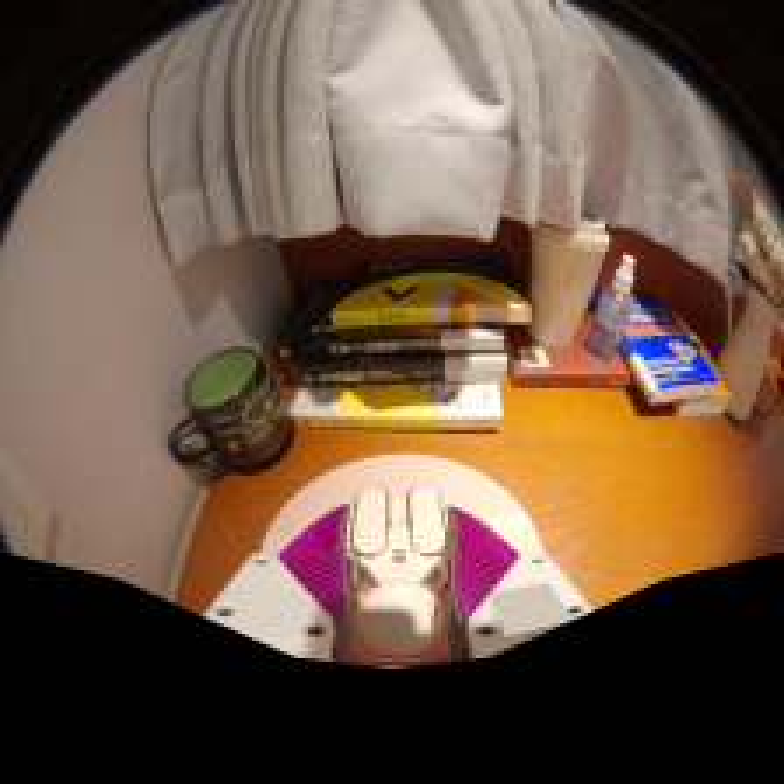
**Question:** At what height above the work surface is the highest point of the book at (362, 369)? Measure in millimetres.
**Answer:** Roughly 55 millimetres.

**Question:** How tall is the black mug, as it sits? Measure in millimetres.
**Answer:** Roughly 97 millimetres.

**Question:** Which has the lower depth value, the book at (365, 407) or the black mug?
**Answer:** The black mug.

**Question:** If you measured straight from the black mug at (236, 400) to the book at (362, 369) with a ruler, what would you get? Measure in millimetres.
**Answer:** Roughly 128 millimetres.

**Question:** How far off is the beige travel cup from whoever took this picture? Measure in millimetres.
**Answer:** Roughly 253 millimetres.

